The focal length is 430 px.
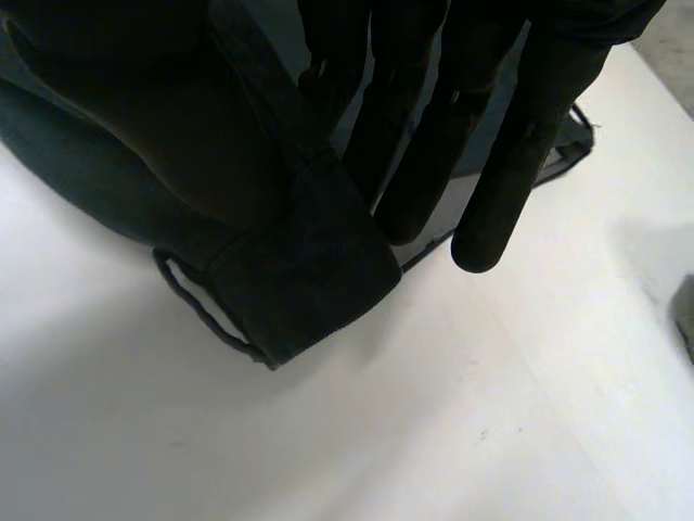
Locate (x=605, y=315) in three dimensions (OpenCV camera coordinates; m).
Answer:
(0.174, 0.039, 0.280)

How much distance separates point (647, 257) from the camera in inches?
13.31

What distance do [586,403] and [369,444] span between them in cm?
14.2

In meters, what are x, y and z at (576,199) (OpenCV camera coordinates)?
(0.179, -0.044, 0.327)

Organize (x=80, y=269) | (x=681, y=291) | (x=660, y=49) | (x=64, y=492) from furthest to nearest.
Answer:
1. (x=660, y=49)
2. (x=681, y=291)
3. (x=80, y=269)
4. (x=64, y=492)

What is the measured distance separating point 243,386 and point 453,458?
0.099 meters

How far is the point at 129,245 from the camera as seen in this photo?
161 millimetres

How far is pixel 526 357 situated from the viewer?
233mm

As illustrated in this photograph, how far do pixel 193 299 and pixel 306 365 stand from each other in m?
0.052

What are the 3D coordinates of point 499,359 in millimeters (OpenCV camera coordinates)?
(82, 54, 224)

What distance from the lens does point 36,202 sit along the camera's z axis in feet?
0.503

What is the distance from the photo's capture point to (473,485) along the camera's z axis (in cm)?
18.7

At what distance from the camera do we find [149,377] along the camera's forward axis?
14.8 centimetres

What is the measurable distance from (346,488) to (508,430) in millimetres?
91

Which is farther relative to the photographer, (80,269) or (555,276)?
(555,276)

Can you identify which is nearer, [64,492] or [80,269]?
[64,492]

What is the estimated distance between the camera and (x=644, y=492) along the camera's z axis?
23.0 centimetres

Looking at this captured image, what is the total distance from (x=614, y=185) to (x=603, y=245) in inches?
3.30

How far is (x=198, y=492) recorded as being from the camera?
0.141 m

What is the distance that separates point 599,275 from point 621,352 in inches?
2.15

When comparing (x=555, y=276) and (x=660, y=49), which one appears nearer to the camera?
(x=555, y=276)

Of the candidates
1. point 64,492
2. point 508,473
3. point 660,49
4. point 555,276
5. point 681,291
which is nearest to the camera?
point 64,492

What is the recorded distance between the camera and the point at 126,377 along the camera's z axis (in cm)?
14.6
